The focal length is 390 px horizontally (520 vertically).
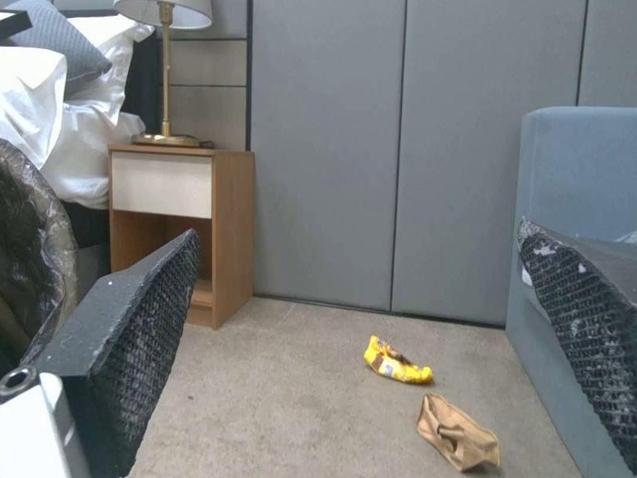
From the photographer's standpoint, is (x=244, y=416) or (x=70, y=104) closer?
(x=244, y=416)

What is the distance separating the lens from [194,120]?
147.9 centimetres

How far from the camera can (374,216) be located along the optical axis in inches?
52.92

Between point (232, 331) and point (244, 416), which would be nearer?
point (244, 416)

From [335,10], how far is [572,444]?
1087 millimetres

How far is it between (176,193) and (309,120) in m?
0.478

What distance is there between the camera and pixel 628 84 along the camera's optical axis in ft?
3.557

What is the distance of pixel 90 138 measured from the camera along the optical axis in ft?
3.887

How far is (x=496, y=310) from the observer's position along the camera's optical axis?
1287 millimetres

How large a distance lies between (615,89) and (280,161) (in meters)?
1.061

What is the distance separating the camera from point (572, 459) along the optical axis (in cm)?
76.0

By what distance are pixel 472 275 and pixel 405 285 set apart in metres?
0.224

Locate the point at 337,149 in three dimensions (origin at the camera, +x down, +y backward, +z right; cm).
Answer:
(-23.5, -133.6, 6.6)

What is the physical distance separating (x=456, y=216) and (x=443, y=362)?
0.384 m

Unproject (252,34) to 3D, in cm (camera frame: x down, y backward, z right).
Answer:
(-53.4, -133.0, -23.1)

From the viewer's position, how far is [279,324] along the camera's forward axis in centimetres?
126.3

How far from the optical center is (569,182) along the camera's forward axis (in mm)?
1010

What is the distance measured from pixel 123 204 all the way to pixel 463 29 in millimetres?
1143

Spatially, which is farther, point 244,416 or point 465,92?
point 465,92

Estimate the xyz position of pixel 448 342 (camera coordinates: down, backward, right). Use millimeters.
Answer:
(243, -1198, 406)

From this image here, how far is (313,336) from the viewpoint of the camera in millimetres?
1188
